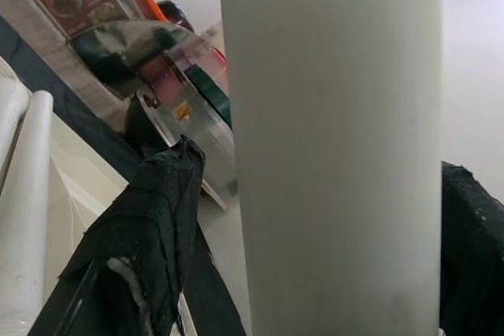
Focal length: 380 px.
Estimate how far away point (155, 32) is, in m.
1.24
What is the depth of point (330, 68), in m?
0.06
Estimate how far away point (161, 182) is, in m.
0.08
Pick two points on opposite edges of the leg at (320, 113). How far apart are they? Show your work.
Real span ≈ 3.7 cm
Endpoints: (232, 113), (439, 113)
Span in the image = 439 - 232 = 207 px
